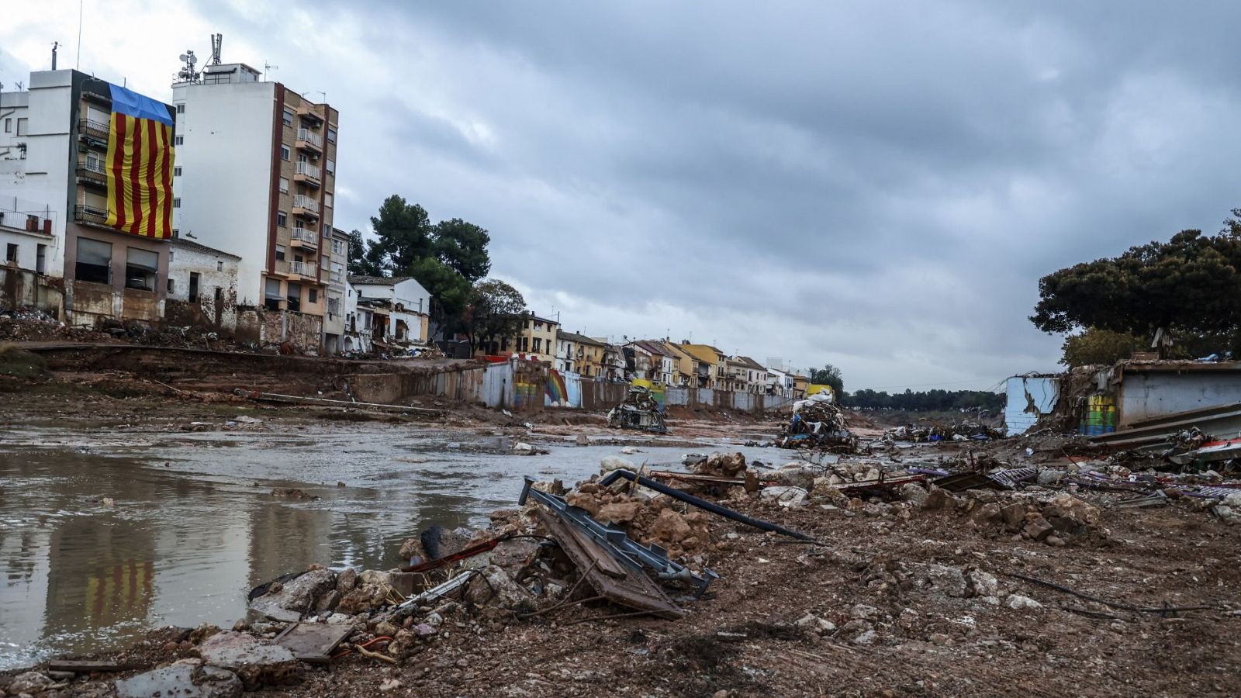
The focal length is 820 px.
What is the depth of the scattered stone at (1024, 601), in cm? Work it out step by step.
Opposite edges: (1005, 603), (1041, 604)
Physical span ≈ 26.6 cm
Span in the image = √((1041 - 1005)² + (604 - 603)²) = 36 px
Distance from the camera = focal length · physical span / span in the image = 820 · 26.6 / 36 = 605.9 cm
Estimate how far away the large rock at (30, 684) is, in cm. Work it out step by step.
Opposite edges: (8, 693), (51, 678)
Physical span ≈ 22.6 cm
Span in the image = √((51 - 8)² + (693 - 678)²) = 46 px
Distance from the camera = focal length · physical span / span in the image = 820 · 22.6 / 46 = 402.9 cm
